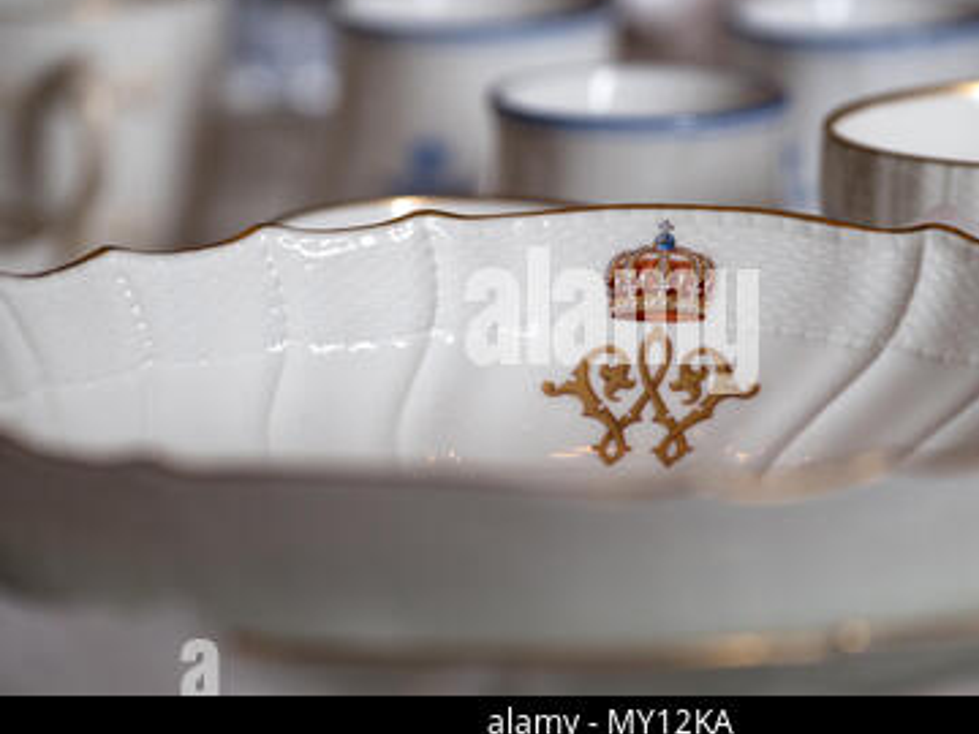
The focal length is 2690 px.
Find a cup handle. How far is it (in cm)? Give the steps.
Position in the image: (91, 150)
Edge pixels: (58, 237), (72, 61)
Span in pixels = √((72 - 58)² + (237 - 61)²) = 177 px
Physical span ≈ 5.2 cm
Depth = focal length · physical span / span in pixels = 2690 · 5.2 / 177 = 79.0 cm
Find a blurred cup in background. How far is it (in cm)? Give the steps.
Position in the image: (640, 134)
Edge pixels: (499, 131), (779, 140)
Span in pixels = √((779 - 499)² + (140 - 131)²) = 280 px
Physical span ≈ 6.9 cm
Depth = focal length · physical span / span in pixels = 2690 · 6.9 / 280 = 66.3 cm
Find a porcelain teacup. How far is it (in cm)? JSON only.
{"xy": [447, 69], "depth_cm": 75.5}
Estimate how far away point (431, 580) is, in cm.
41.9
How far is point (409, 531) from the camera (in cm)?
41.6
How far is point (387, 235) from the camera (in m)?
0.543
